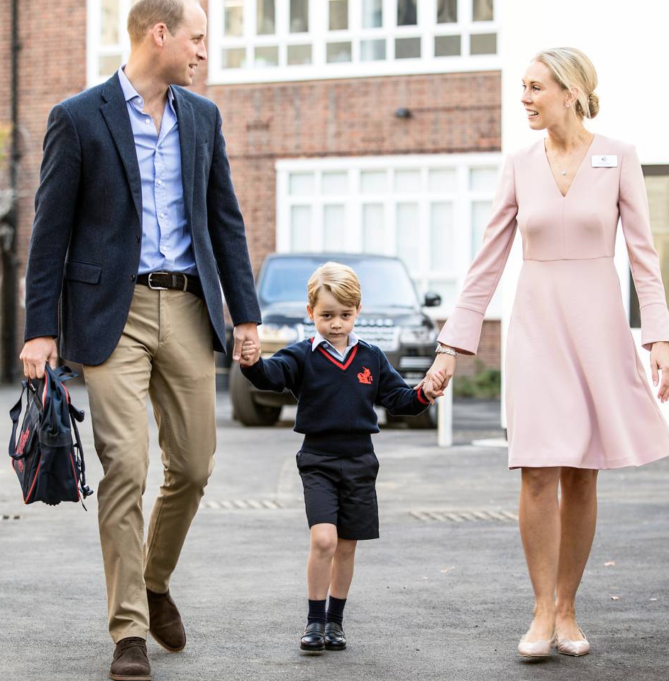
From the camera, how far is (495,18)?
2431 centimetres

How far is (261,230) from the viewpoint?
2531 cm

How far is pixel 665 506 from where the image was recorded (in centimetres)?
921

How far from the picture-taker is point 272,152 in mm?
25243

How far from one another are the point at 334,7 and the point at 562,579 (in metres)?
21.1

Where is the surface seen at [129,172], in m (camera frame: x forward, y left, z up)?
(4.81, 0.67, 0.55)

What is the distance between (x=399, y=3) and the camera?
2494 cm

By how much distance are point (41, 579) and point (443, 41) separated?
1926 centimetres

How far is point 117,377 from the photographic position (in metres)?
4.79

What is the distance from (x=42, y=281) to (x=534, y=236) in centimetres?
168

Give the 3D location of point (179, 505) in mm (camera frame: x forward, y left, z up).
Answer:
(5024, 531, -564)

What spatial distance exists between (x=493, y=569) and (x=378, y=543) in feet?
3.30

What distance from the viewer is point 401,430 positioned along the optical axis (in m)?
15.3

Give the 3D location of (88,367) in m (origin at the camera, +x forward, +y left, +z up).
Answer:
(4.81, 0.81, -0.09)

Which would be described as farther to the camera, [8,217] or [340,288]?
[8,217]

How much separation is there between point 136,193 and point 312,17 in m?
21.1

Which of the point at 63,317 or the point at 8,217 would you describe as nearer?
the point at 63,317

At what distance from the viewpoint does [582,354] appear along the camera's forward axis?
507 cm

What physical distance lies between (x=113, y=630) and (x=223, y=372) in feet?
58.4

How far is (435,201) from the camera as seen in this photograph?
24.6 m

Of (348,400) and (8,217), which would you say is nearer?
(348,400)

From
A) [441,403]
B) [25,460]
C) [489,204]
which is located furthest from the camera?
[489,204]

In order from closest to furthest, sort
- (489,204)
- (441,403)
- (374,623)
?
(374,623) → (441,403) → (489,204)
